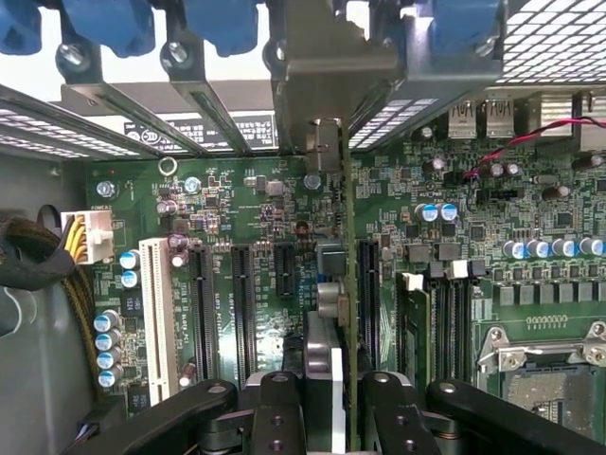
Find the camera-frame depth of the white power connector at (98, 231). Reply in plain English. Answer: Around 16.6 cm.
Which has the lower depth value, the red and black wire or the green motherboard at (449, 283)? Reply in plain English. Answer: Pretty sure it's the red and black wire.
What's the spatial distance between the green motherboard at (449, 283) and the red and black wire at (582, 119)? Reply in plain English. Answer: I get 8.8 cm.
